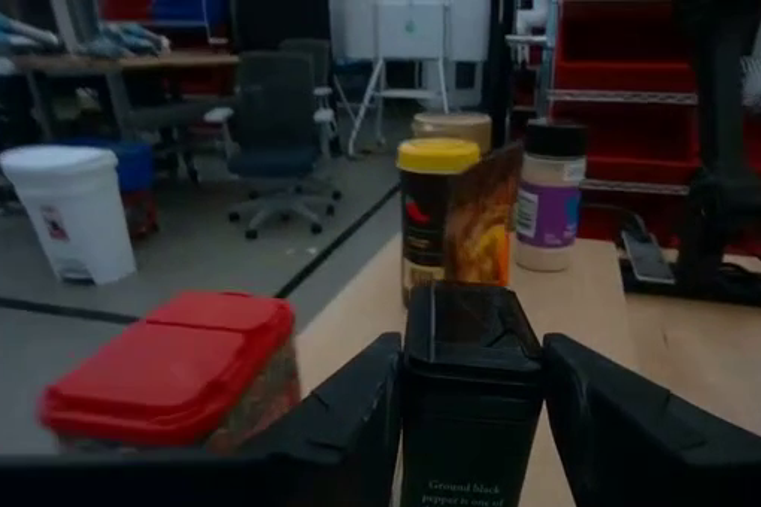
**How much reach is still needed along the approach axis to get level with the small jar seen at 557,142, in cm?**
24.7

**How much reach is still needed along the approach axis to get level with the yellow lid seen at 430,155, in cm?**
17.6

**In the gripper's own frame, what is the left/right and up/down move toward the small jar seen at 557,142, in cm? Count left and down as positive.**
[-7.3, -2.7]

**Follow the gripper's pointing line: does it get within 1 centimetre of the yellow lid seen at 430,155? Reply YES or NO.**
NO

